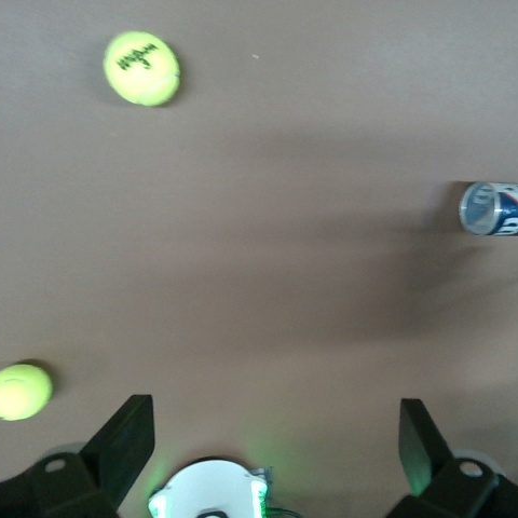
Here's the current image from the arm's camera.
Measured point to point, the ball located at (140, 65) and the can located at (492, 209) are 45 cm apart.
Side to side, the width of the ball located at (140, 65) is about 7 cm.
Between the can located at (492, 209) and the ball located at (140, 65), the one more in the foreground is the ball.
